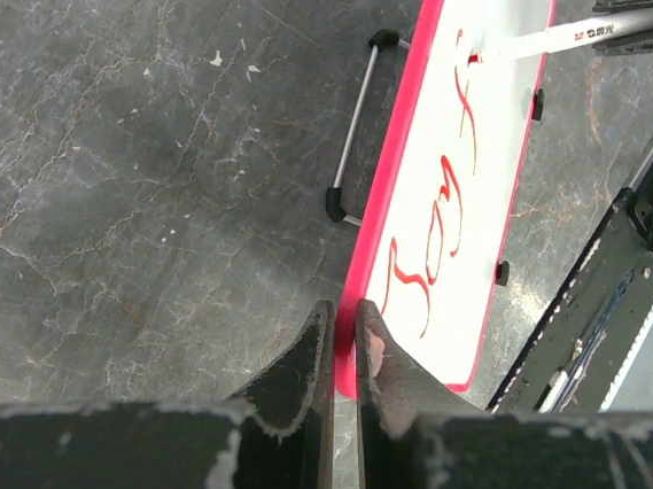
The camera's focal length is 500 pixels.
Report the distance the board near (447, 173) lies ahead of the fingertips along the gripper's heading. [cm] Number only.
7.9

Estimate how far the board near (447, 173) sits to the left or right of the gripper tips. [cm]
4.3 to the right

